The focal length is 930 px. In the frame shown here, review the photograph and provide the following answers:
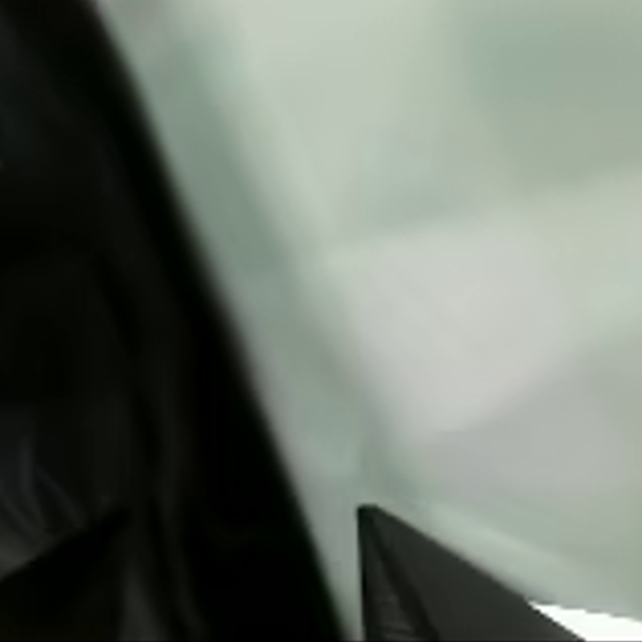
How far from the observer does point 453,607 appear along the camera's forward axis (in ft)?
0.473

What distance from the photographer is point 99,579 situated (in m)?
0.160

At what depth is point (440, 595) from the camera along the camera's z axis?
0.149 metres

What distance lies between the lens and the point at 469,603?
144 millimetres

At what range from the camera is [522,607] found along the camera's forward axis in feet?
0.472

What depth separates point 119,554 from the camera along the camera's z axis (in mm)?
175

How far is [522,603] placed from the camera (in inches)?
5.75

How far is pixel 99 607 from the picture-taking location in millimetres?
161
